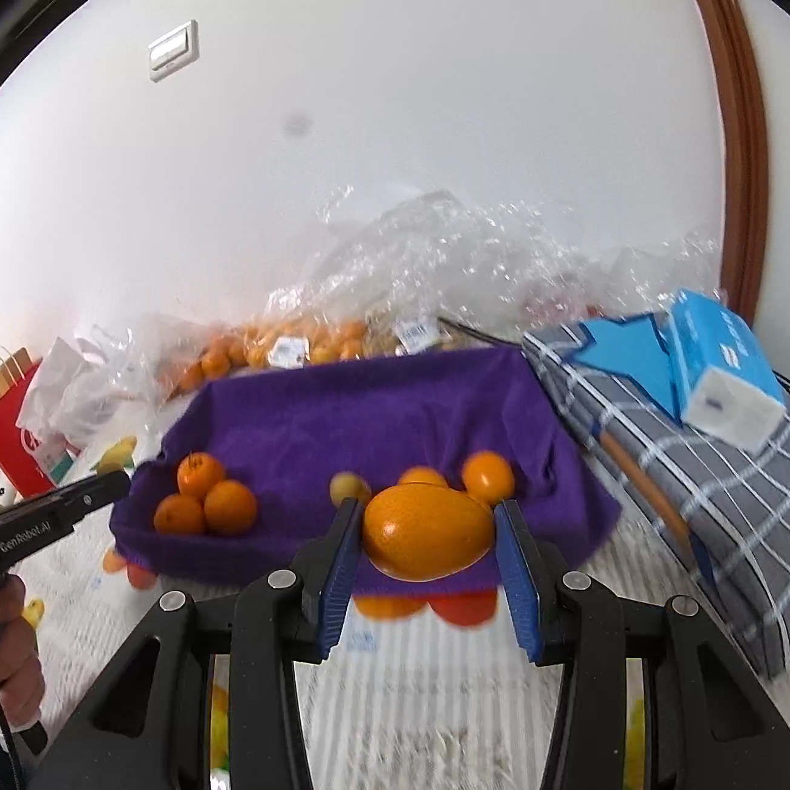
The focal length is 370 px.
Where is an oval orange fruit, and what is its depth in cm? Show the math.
Pixel: (420, 530)
Opposite edges: (362, 532), (493, 532)
Size in pixels = 493 - 362 = 131 px
True size ~ 3.9 cm
Depth = focal length * true size / size in pixels = 370 * 3.9 / 131 = 11.0 cm
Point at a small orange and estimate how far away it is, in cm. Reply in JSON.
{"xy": [231, 503], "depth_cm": 22.6}
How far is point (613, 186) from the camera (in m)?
0.388
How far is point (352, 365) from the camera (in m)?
0.352
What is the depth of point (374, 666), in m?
0.164
